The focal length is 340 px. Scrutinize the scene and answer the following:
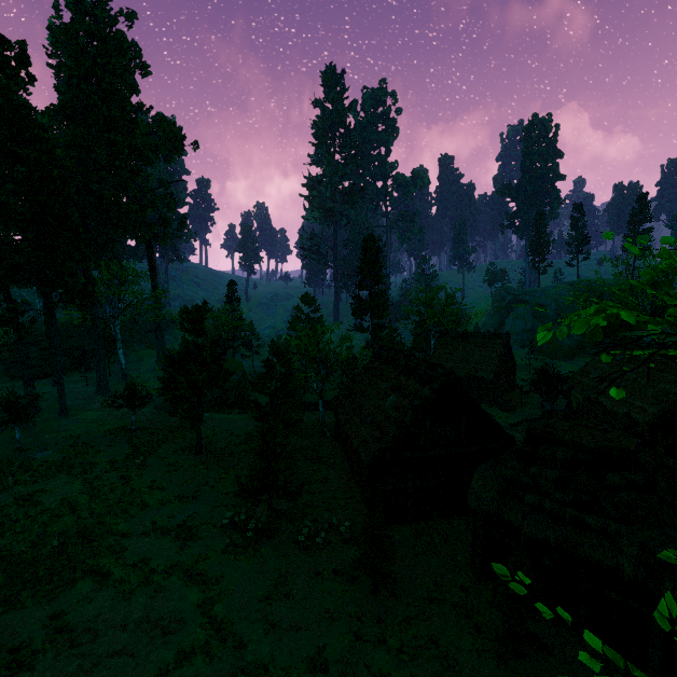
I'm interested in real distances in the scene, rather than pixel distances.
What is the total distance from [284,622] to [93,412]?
33.8 m

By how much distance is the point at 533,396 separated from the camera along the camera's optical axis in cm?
4223

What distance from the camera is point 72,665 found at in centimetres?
1139

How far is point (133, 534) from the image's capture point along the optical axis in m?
17.9

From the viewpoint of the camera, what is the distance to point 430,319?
50431 mm

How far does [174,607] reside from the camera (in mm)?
13628

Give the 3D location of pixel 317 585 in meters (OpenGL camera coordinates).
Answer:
(-0.89, -10.57, -14.68)

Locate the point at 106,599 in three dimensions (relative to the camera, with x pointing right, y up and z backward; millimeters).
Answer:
(-9367, -10565, -13912)

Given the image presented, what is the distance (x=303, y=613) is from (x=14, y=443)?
31.1 metres

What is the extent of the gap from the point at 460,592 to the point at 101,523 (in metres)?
18.5

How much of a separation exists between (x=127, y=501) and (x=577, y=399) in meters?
37.8

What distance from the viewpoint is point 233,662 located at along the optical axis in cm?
1154

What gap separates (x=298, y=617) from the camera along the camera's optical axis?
1322 cm

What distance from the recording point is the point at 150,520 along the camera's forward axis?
19.1 m

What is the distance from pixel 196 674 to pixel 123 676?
2.32 m

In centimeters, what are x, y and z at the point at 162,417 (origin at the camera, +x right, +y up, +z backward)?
(-1860, -841, -3647)

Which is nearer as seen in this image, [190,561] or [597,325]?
[597,325]

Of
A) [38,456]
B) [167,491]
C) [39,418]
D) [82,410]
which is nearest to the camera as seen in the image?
[167,491]

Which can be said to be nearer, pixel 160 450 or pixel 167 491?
pixel 167 491

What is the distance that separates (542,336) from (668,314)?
168 centimetres

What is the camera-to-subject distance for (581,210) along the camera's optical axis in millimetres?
72986

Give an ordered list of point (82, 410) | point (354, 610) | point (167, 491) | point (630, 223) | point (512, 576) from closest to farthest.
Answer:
1. point (512, 576)
2. point (354, 610)
3. point (167, 491)
4. point (82, 410)
5. point (630, 223)

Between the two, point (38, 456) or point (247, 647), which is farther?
point (38, 456)
